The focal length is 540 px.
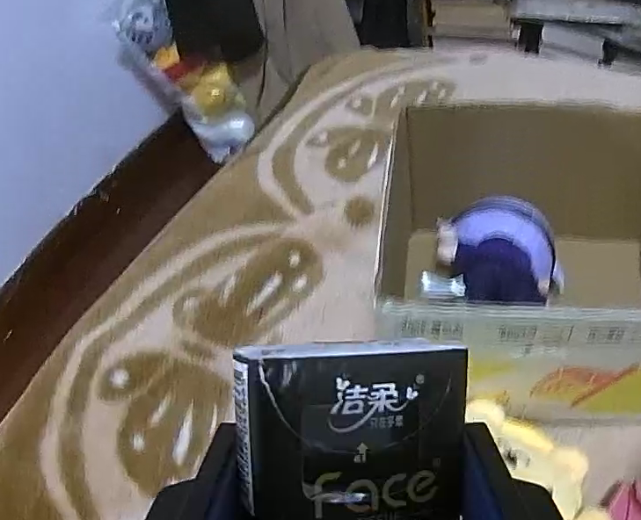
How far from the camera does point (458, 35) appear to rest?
1.126 metres

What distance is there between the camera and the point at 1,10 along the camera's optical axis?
0.852m

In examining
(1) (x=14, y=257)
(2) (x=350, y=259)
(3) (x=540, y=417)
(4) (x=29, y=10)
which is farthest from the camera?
(1) (x=14, y=257)

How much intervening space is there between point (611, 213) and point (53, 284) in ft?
3.704

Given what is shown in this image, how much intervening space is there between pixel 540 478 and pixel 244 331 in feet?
0.698

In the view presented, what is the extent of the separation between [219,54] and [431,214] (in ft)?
2.924

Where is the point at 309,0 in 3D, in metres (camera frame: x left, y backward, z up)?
(0.029, -1.088, 0.566)

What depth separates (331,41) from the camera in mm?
1152

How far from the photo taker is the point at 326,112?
56.7 centimetres

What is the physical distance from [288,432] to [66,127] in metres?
1.180

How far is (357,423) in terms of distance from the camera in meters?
0.101

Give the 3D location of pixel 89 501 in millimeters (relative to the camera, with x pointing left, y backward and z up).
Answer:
(148, -295, -149)

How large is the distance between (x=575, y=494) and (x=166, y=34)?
3.691ft

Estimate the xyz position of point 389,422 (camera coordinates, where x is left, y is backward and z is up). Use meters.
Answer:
(-0.013, -0.103, -0.032)

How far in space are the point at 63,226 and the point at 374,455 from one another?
1192 millimetres

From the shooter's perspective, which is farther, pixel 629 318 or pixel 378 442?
pixel 629 318

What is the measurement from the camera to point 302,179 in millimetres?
479

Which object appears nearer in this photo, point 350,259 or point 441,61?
point 350,259

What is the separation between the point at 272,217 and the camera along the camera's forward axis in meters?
0.447

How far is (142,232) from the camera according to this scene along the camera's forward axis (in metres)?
1.267

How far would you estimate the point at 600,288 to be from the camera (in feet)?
1.051

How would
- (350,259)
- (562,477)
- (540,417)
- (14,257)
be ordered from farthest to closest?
(14,257) > (350,259) > (540,417) > (562,477)

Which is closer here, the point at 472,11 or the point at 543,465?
the point at 543,465
